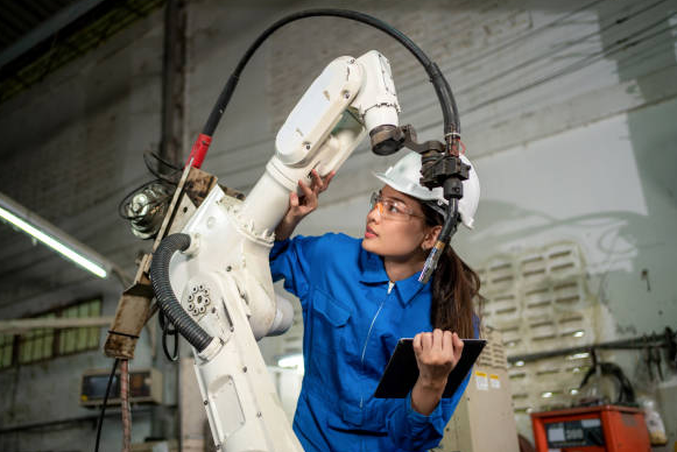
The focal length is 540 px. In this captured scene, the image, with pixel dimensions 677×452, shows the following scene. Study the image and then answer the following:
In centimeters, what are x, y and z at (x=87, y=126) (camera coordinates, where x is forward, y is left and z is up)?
(680, 318, 126)

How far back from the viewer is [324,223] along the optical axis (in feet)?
14.9

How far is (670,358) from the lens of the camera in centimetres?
290

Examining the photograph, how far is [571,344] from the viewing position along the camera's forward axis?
10.6 feet

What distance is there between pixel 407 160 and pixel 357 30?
3448 mm

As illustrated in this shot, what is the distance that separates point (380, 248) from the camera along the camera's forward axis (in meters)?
1.75

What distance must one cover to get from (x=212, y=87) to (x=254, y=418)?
16.4 feet

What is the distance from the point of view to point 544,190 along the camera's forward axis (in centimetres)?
358

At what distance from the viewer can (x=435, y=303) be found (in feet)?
5.68

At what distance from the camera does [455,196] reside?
127 cm

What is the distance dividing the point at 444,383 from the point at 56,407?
537 centimetres

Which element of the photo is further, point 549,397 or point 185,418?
point 185,418

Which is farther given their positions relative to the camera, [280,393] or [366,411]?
[280,393]

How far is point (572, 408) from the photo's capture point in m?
2.64

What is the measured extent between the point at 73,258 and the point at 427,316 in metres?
3.46

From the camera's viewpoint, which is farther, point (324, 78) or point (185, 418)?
point (185, 418)

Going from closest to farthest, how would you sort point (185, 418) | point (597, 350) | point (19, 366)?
1. point (597, 350)
2. point (185, 418)
3. point (19, 366)

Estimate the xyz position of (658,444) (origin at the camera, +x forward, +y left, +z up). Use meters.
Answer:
(2.83, -1.68, -1.14)

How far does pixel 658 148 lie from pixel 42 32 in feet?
19.6

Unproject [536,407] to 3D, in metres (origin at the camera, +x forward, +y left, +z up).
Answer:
(3.22, -1.18, -1.08)

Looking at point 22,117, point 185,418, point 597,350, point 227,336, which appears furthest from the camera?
point 22,117

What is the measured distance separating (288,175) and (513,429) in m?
2.11

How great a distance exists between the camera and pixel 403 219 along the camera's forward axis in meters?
1.78
